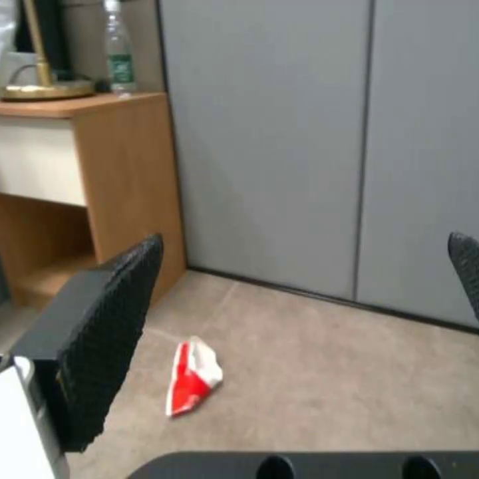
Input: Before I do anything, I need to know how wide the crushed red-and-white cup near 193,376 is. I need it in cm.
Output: Approx. 11.2 centimeters.
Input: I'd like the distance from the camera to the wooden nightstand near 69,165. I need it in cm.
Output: Approx. 72.1 centimeters.
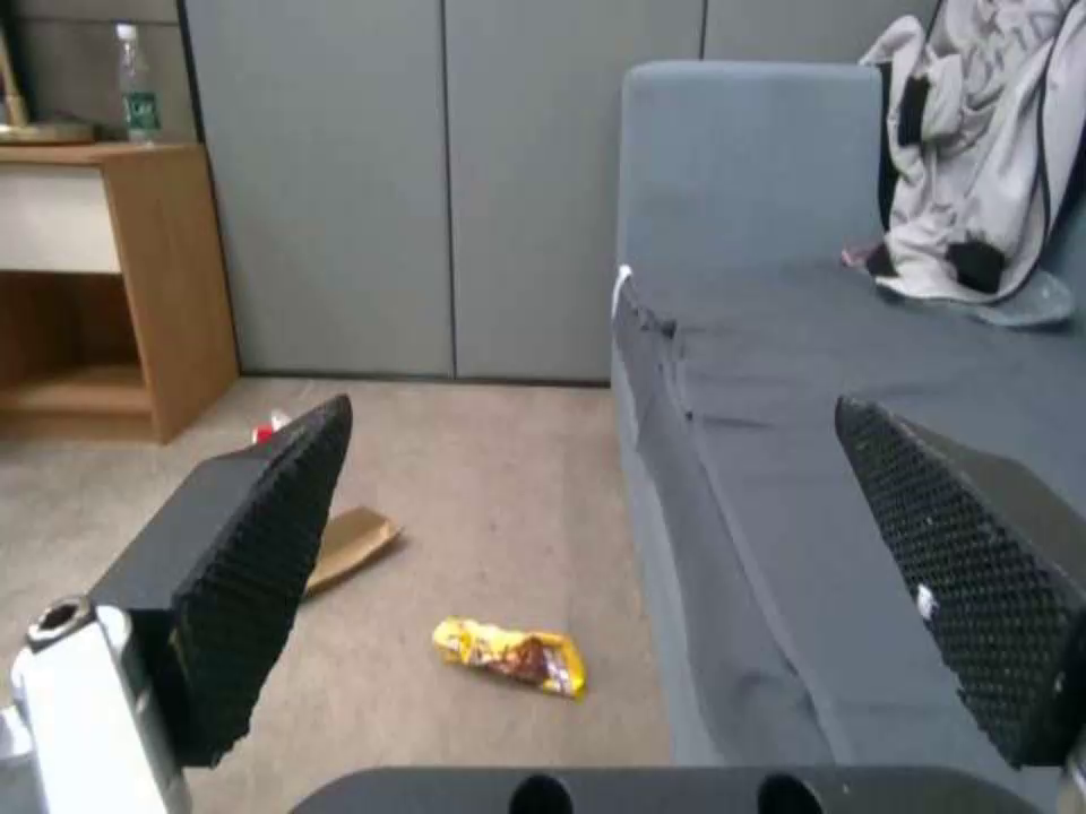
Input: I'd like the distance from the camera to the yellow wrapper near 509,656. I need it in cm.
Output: Approx. 69.9 centimeters.
